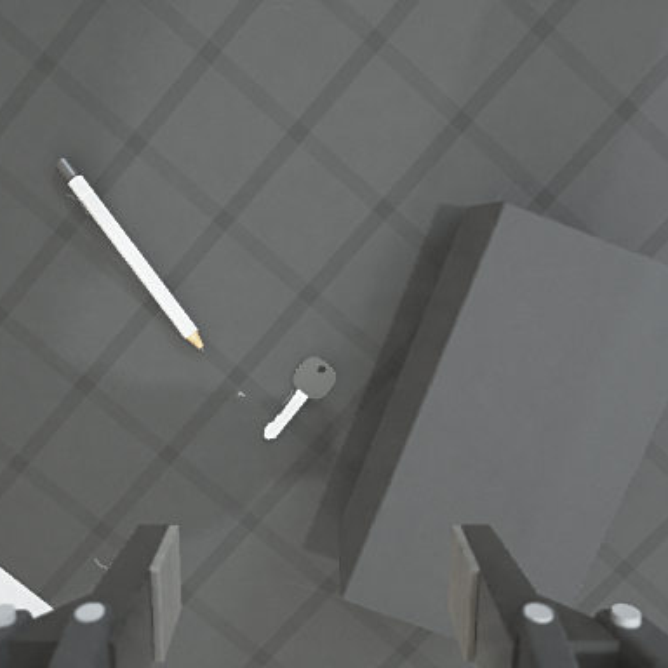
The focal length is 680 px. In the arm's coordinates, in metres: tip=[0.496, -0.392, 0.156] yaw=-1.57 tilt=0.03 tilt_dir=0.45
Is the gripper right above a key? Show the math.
Key: at (307, 388)
Where the gripper would land: (321, 388)
Error right in the picture ≈ -0.007 m
Error up in the picture ≈ 0.000 m
Picture right, in the arm's axes = (cos(yaw), sin(yaw)) = (cos(-1.57), sin(-1.57)) = (0.001, -1.000)
Picture up, in the arm's axes = (-sin(yaw), cos(yaw)) = (1.000, 0.001)
Move = error right * picture right + error up * picture up = -0.007 * (0.001, -1.000) + 0.000 * (1.000, 0.001) = (0.000, 0.007) m
New position = tip + move = (0.496, -0.392) + (0.000, 0.007) = (0.496, -0.385) m
Distance to move = sqrt(0.000^2 + 0.007^2) = 0.007 m
Lined up (within 0.02 m)? 0.007 < 0.02, so yes
